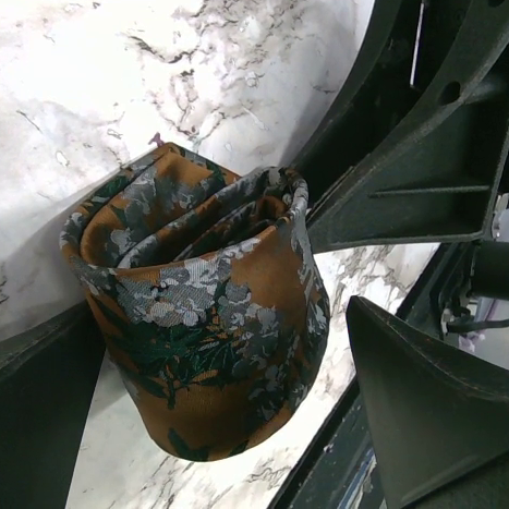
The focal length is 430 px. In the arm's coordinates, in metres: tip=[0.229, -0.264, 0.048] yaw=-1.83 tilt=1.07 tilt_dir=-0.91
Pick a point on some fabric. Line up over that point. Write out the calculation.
Fabric: pixel (179, 297)
Where the gripper would land: (227, 306)
Error right in the picture ≈ -0.033 m
Error up in the picture ≈ 0.011 m
Picture right, in the arm's axes = (cos(yaw), sin(yaw)) = (cos(-1.83), sin(-1.83)) = (-0.256, -0.967)
Picture up, in the arm's axes = (-sin(yaw), cos(yaw)) = (0.967, -0.256)
Move = error right · picture right + error up · picture up = -0.033 · (-0.256, -0.967) + 0.011 · (0.967, -0.256) = (0.019, 0.029) m
Target = tip + move = (0.229, -0.264) + (0.019, 0.029) = (0.248, -0.235) m
Length of the move = √(0.019² + 0.029²) = 0.035 m
Lined up before the move (within 0.02 m)? 0.035 ≥ 0.02, so no
